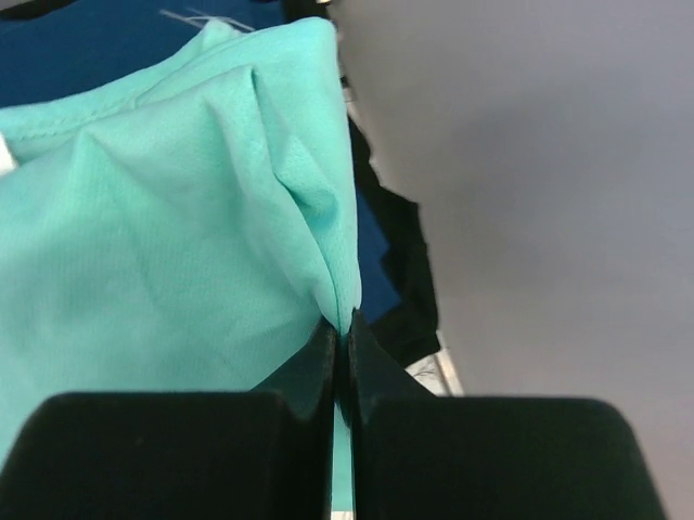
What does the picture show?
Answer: A dark two-fingered gripper pinches the edge of a teal cloth, with dark blue and black fabric beneath it and a plain grey surface to the right.
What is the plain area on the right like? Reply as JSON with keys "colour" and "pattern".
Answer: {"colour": "grey", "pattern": "plain"}
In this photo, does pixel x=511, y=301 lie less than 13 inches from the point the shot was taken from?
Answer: yes
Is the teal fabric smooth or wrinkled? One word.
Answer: Wrinkled
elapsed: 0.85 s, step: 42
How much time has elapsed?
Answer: 0.85 s
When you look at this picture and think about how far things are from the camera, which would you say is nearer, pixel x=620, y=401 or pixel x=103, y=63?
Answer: pixel x=103, y=63
